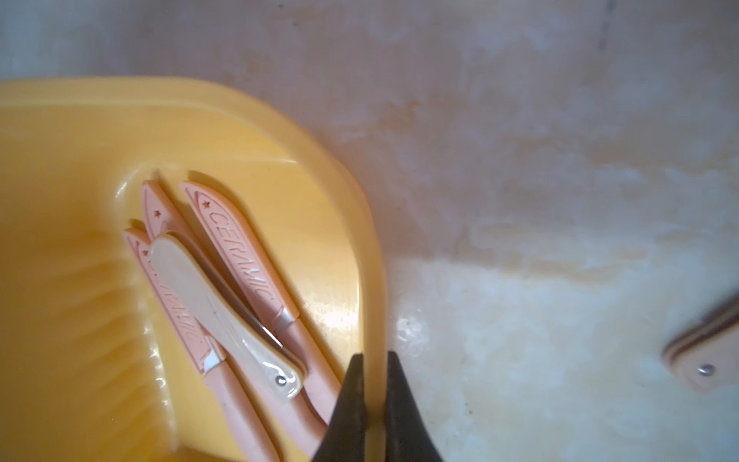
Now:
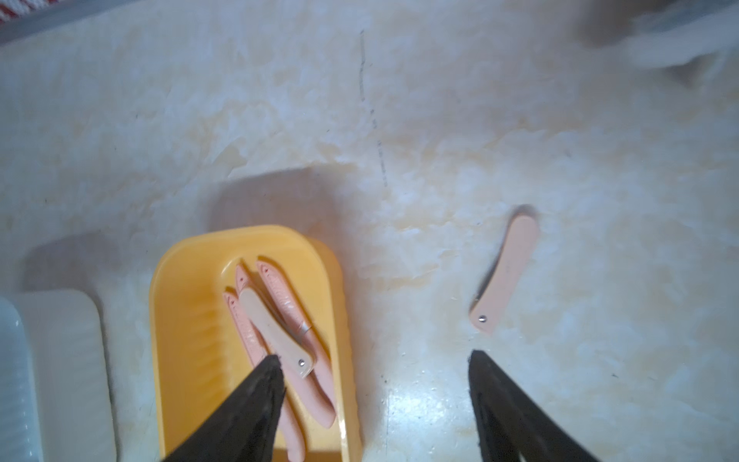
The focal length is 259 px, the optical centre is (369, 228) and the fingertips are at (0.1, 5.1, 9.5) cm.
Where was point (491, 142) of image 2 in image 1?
out of view
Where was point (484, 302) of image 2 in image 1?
[723, 345]
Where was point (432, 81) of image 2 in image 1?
out of view
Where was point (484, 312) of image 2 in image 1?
[714, 360]
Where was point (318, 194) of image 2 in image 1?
[424, 32]
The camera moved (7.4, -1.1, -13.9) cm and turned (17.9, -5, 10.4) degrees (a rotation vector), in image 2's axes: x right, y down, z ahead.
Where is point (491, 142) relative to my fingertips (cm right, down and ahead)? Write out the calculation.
Same point in image 1: out of view, so can't triangulate
Depth ≈ 23.3 cm
Right of the camera ≈ 10.9 cm
Down from the camera ≈ -7.2 cm
From the fingertips = (right, down, depth) - fingertips = (10.9, -7.2, 23.3) - (0.1, 5.1, 9.5) = (10.8, -12.3, 13.8) cm
Between the fingers? no
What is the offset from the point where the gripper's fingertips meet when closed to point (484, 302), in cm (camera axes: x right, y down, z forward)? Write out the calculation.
Same point in image 1: (723, 345)
Lens distortion: small
Corrected for the turn = (723, 345) rotated by (-17.9, 5, -10.4) degrees = (912, 391)
Parallax in x = 912 - 484 = 428 px
Pixels from centre = 912 - 369 = 543 px
Depth = (focal length * move right - pixels from centre * move ahead) / parallax = (259 * 7.4 - 543 * (-13.9)) / 428 = (1916.6 - (-7547.7)) / 428 = 9464.3 / 428 = 22.1 cm
Right of the camera ≈ 9.8 cm
Down from the camera ≈ 5.9 cm
From the fingertips = (right, down, depth) - fingertips = (9.8, 5.9, 22.1) - (0.1, 5.1, 9.5) = (9.7, 0.8, 12.6) cm
Between the fingers? no
